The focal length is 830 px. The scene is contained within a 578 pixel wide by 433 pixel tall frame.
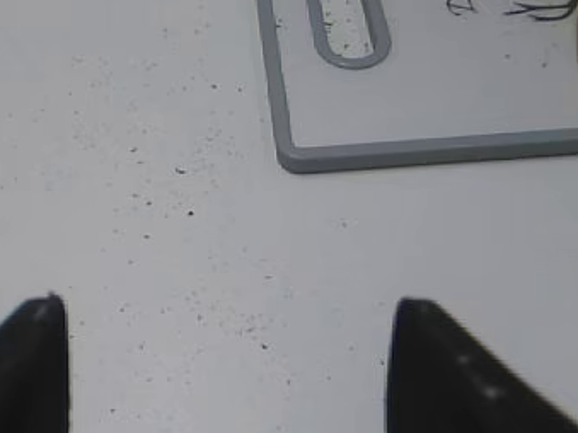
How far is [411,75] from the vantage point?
17.14 inches

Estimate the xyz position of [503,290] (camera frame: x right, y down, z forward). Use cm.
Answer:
(9.2, 3.1, 37.8)

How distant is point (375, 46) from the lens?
44.5cm

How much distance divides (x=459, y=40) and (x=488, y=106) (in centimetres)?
4.7

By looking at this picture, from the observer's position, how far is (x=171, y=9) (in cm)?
46.6

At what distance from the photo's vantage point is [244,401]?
34.7 cm

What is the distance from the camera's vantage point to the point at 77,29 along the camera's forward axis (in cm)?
45.7

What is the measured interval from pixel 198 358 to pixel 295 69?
165 mm

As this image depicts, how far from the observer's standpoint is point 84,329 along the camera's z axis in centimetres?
36.1

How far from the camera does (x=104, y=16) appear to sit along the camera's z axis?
0.463 metres

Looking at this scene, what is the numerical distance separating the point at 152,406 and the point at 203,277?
0.201 ft

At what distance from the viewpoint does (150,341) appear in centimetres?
35.9

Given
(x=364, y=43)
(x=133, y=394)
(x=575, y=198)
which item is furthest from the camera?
(x=364, y=43)

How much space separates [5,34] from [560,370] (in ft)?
1.072

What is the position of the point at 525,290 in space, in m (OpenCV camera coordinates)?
(0.101, 0.031, 0.378)

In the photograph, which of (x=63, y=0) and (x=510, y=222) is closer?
(x=510, y=222)

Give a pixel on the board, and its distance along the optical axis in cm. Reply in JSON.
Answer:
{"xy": [430, 96], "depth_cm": 42.8}

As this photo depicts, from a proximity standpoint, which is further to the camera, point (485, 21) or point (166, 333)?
point (485, 21)
